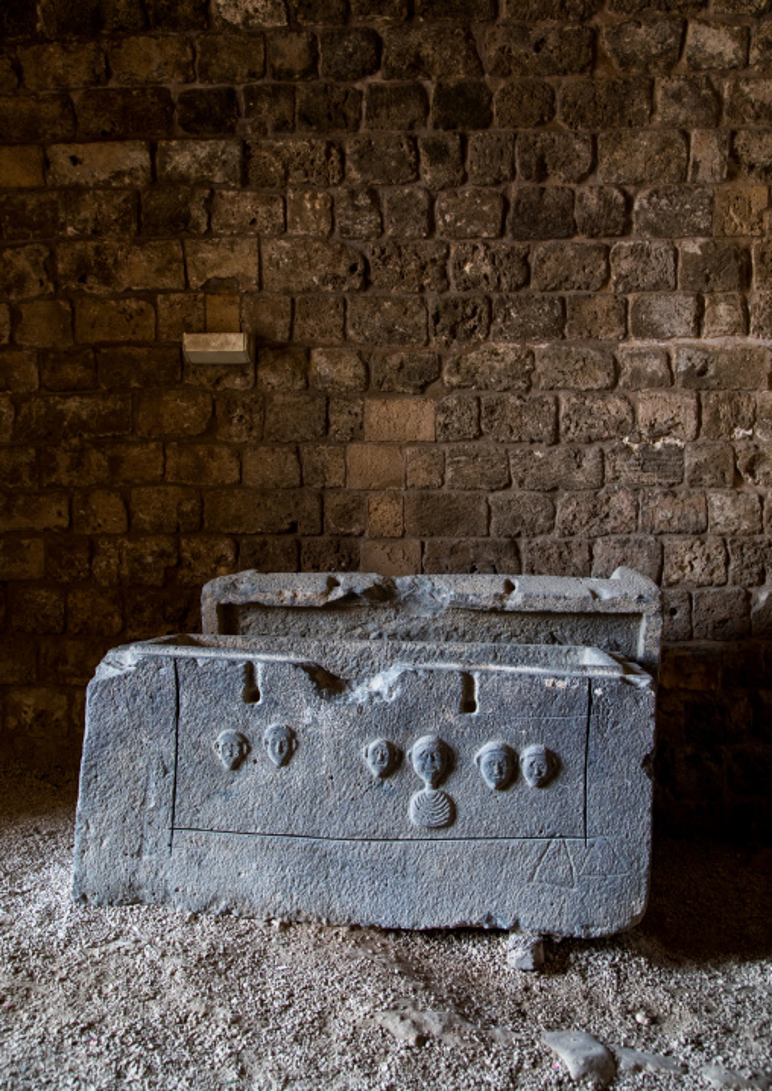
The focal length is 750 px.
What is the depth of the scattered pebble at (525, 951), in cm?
204.1
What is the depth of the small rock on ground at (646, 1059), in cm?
169.9
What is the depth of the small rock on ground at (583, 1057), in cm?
169.0
